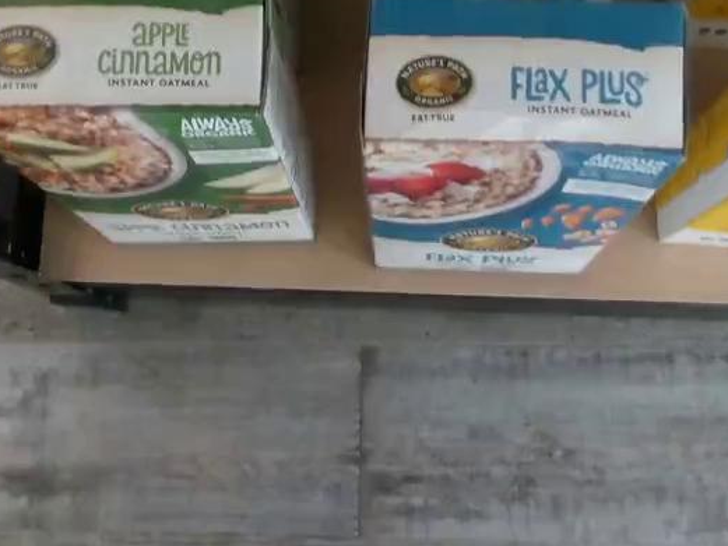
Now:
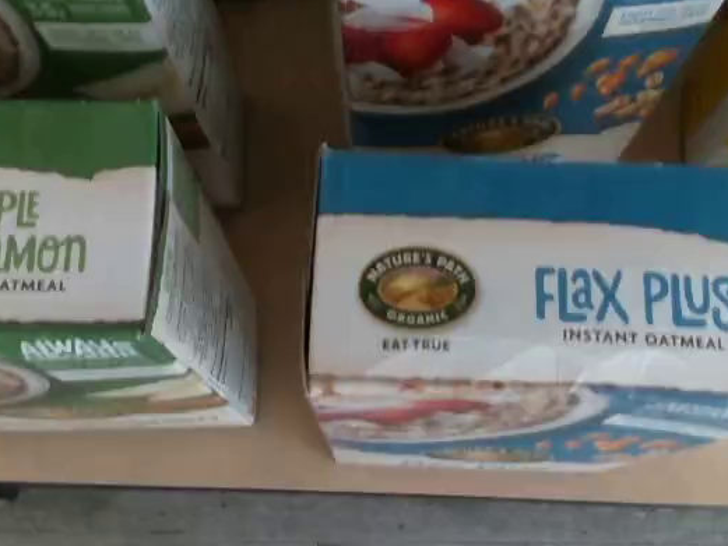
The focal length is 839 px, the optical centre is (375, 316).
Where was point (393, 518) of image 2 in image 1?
[420, 328]
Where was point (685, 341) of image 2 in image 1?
[606, 112]
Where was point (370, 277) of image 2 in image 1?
[404, 75]
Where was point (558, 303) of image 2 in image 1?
[525, 90]
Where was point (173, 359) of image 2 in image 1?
[272, 144]
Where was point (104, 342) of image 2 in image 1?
[234, 120]
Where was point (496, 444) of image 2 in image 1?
[493, 225]
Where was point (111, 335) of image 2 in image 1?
[238, 114]
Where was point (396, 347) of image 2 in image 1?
[420, 119]
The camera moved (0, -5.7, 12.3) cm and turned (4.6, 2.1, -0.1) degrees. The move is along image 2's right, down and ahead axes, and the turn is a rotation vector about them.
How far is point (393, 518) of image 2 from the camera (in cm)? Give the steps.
In image 1: (420, 328)
Lens distortion: small
Without the rotation = (420, 328) rotated by (-4.6, -2.1, 0.1) degrees = (389, 396)
Parallax in y = 396 - 518 = -122 px
Pixels from centre = 396 - 316 = 80 px
Depth = (focal length * move down - pixels from centre * move ahead) / parallax = (839 * (-5.7) - 80 * 12.3) / (-122) = (-4782.3 - 984) / (-122) = -5766.3 / (-122) = 47.3 cm
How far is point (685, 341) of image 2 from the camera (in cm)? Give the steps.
In image 1: (606, 112)
Lens distortion: small
Without the rotation = (606, 112) rotated by (-4.6, -2.1, 0.1) degrees = (570, 184)
Parallax in y = 184 - 341 = -157 px
Pixels from centre = 184 - 316 = -132 px
Depth = (focal length * move down - pixels from centre * move ahead) / parallax = (839 * (-5.7) - (-132) * 12.3) / (-157) = (-4782.3 - (-1623.6)) / (-157) = -3158.7 / (-157) = 20.1 cm
